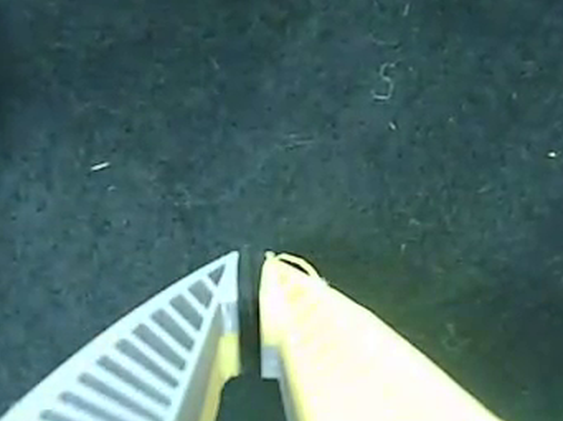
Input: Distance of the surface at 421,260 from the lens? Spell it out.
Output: Thirteen centimetres.
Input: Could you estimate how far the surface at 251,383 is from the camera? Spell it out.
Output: Thirteen centimetres.
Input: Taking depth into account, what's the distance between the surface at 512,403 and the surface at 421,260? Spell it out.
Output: Three centimetres.
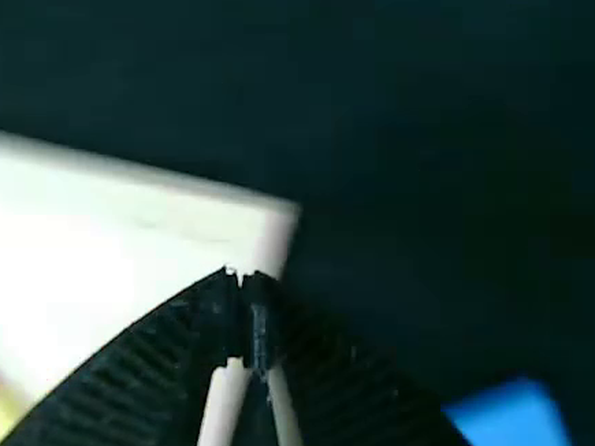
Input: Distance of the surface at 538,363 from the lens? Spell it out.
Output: Sixteen centimetres.
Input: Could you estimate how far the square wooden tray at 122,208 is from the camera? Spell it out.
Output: Fourteen centimetres.
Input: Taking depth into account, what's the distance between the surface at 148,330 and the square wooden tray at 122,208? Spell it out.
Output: Four centimetres.
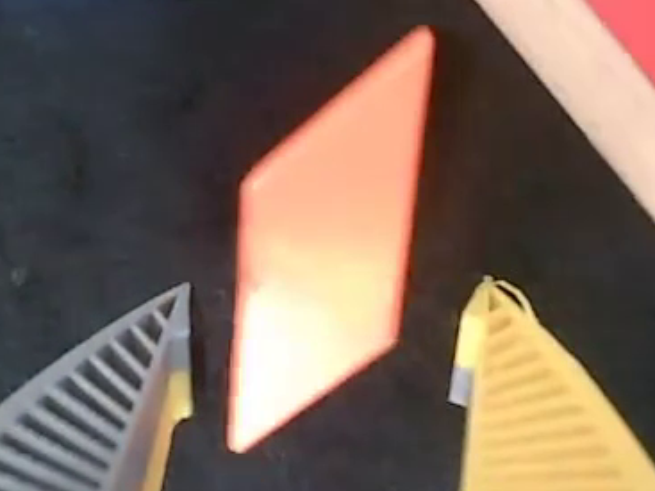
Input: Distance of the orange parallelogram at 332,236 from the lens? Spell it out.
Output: Twelve centimetres.
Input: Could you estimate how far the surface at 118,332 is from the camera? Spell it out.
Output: Eleven centimetres.
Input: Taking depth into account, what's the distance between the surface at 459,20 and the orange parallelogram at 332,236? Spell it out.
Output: Four centimetres.
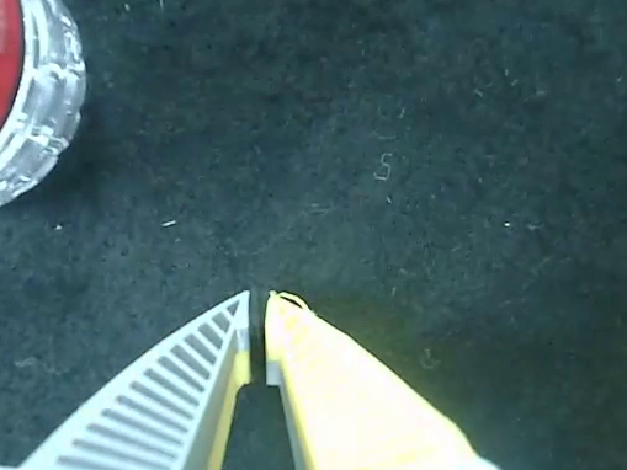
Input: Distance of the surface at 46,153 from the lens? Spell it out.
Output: Twelve centimetres.
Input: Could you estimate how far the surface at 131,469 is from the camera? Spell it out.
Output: Eight centimetres.
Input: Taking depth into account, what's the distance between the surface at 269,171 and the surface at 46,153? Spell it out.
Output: Five centimetres.
